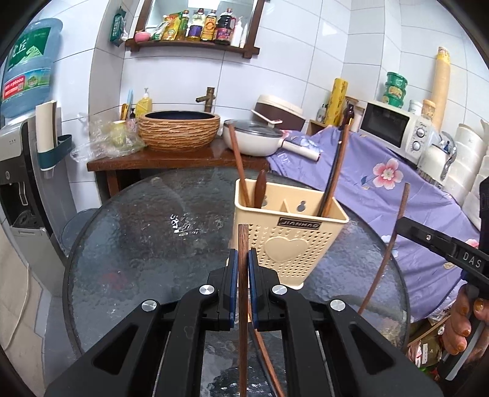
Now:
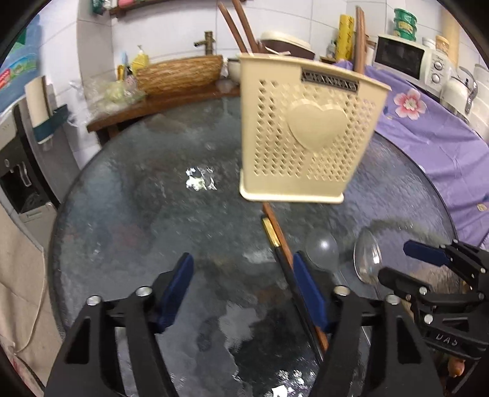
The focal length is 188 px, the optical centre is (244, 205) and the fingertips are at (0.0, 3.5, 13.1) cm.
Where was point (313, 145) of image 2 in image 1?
[280, 260]
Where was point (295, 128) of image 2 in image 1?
[268, 251]
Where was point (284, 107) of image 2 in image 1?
[263, 239]
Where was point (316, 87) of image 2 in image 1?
[288, 228]
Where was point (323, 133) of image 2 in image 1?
[288, 254]
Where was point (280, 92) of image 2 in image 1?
[261, 231]
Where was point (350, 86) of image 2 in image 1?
[313, 226]
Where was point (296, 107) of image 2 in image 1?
[271, 240]
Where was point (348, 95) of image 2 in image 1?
[311, 231]
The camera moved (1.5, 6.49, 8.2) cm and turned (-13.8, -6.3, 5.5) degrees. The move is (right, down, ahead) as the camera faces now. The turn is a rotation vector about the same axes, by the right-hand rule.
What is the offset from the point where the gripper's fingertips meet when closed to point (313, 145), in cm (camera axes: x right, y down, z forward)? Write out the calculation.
Same point in image 1: (280, 260)
Lens distortion: too large to triangulate
Depth by eye ≈ 16.2 cm
Right of the camera ≈ 6.5 cm
Down from the camera ≈ -5.7 cm
From the fingertips = (right, down, depth) − fingertips = (6.5, -5.7, 16.2) − (0.0, 3.5, 13.1) = (6.5, -9.2, 3.1) cm
Between the fingers? no
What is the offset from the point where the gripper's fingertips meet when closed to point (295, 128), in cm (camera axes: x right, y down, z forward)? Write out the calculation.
Same point in image 1: (268, 251)
Lens distortion: too large to triangulate
Depth by eye ≈ 15.0 cm
Right of the camera ≈ 4.5 cm
Down from the camera ≈ -6.7 cm
From the fingertips = (right, down, depth) − fingertips = (4.5, -6.7, 15.0) − (0.0, 3.5, 13.1) = (4.5, -10.2, 1.9) cm
Between the fingers? no
